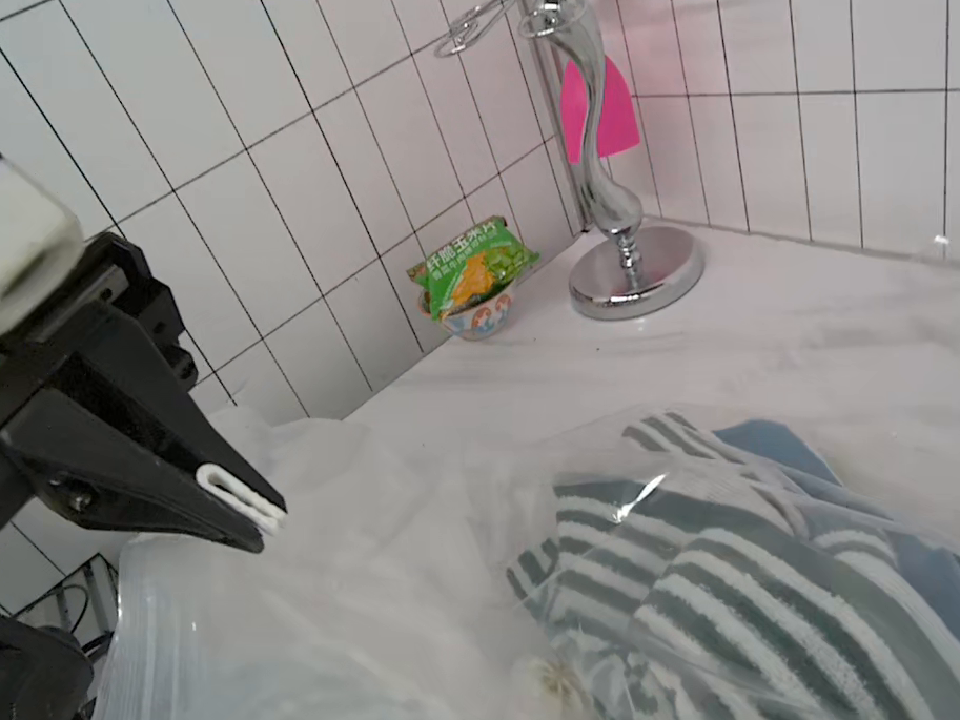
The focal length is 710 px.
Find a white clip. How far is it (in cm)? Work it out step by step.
Pixel: (215, 477)
Endpoints: (198, 468), (279, 525)
Span in pixels = sqrt((279 - 198)^2 + (525 - 468)^2) = 99 px
Actual span ≈ 3.1 cm
Distance from the camera = focal length * actual span / span in pixels = 710 * 3.1 / 99 = 22.2 cm
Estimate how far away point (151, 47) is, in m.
0.647
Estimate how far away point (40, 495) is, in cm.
22.9
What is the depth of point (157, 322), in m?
0.264
